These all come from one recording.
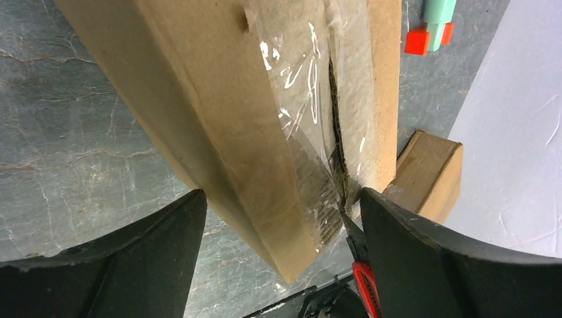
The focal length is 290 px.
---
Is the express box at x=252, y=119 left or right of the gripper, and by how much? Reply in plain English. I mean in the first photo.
That's 0.3 in left.

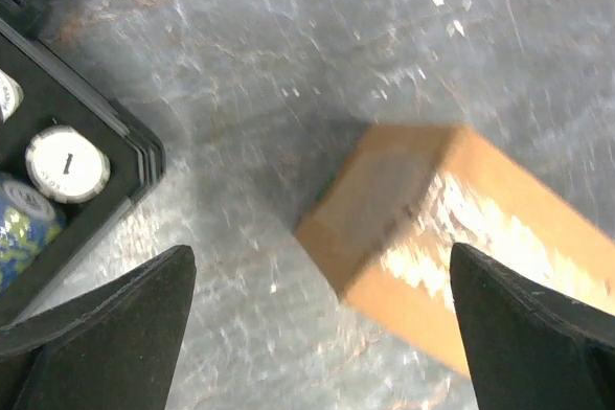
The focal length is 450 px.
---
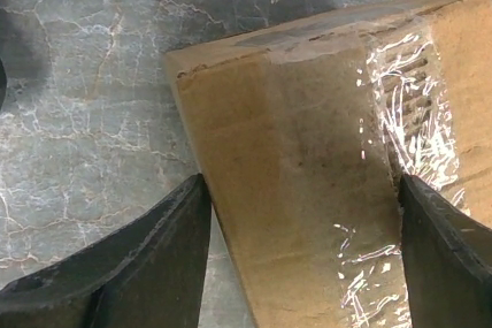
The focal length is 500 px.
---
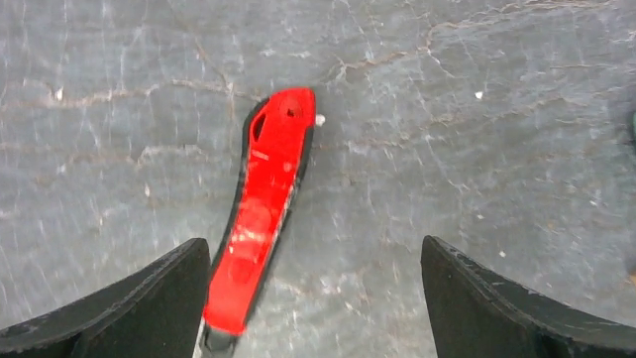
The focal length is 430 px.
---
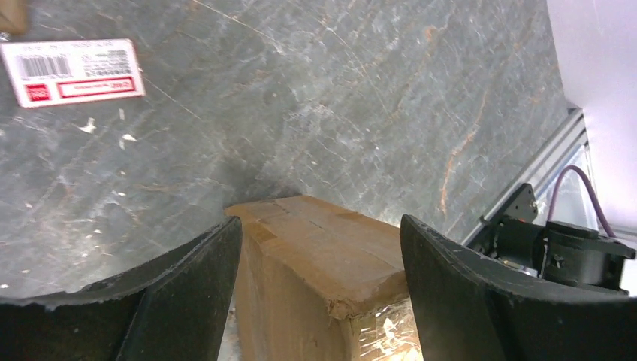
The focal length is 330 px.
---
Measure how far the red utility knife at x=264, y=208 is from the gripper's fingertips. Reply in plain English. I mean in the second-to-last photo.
That's about 3.4 in.

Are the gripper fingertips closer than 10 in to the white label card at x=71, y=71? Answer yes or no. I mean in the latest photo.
yes

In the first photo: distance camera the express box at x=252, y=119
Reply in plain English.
It's 3.6 in away.

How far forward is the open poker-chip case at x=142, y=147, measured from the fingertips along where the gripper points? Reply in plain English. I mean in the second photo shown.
The open poker-chip case at x=142, y=147: 3.1 in.

